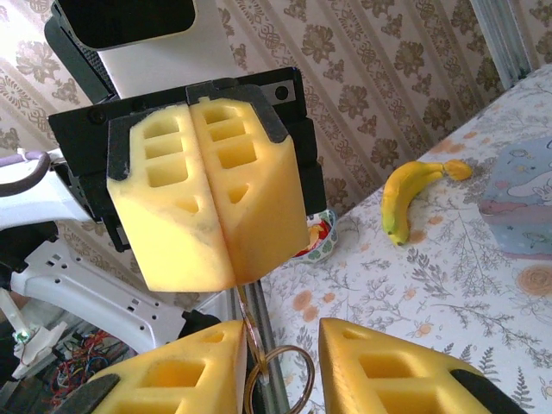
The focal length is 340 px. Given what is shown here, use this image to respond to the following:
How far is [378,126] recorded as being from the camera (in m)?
0.723

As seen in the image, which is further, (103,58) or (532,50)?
(532,50)

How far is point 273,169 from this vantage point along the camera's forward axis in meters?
0.084

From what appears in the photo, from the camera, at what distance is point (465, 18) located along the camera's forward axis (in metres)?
0.676

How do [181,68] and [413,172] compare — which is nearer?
[181,68]

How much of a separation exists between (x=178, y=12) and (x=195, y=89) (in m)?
0.028

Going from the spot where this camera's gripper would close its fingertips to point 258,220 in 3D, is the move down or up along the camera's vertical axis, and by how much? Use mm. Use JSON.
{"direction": "up", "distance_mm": 32}

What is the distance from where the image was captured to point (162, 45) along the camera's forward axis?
132 mm

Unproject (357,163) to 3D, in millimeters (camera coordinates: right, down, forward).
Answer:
(174, -95, 744)

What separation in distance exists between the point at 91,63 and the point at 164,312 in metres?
0.321

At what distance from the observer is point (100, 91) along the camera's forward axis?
0.186 m

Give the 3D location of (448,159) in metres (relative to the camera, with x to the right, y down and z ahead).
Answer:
(0.310, -0.087, 0.612)

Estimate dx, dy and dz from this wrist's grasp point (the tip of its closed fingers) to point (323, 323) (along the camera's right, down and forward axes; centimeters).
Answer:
(1.0, -0.6, -0.9)

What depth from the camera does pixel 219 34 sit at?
0.139m

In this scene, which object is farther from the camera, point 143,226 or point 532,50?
point 532,50

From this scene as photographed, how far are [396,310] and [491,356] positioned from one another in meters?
0.123

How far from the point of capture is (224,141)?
9.5cm

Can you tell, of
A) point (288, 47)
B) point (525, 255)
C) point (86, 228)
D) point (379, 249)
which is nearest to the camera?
point (525, 255)

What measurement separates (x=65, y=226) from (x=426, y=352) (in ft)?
2.489

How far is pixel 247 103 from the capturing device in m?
0.111

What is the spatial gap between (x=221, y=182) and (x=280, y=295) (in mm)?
559

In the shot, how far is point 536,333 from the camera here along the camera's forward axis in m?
0.317

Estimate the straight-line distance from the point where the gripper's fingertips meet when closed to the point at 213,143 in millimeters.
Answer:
57

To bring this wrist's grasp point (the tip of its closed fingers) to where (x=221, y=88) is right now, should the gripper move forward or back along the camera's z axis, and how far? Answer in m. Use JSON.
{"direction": "forward", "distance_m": 0.029}

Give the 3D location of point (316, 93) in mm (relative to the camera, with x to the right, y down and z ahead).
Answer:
(76, -228, 678)

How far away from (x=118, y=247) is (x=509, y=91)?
763 millimetres

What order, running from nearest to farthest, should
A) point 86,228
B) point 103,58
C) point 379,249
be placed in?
point 103,58
point 379,249
point 86,228
